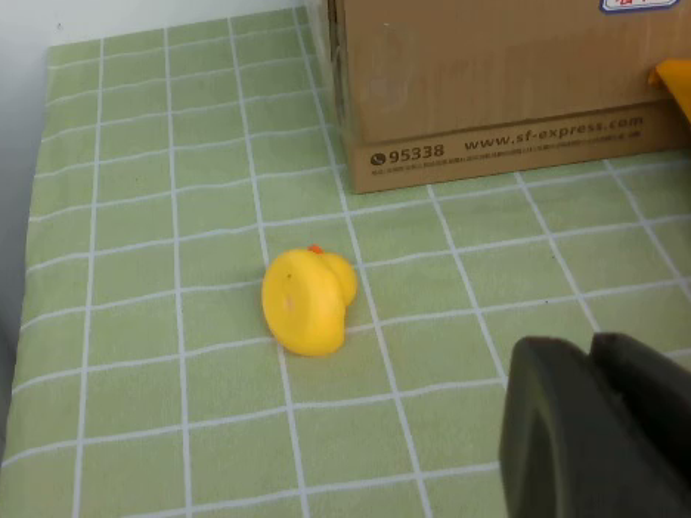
Can you estimate how wide the yellow rubber duck near (310, 285) actually is in cm? Roughly is fine.
Answer:
4 cm.
the depth at the yellow rubber duck near (310, 285) in cm? Roughly is fine.
Answer:
41 cm.
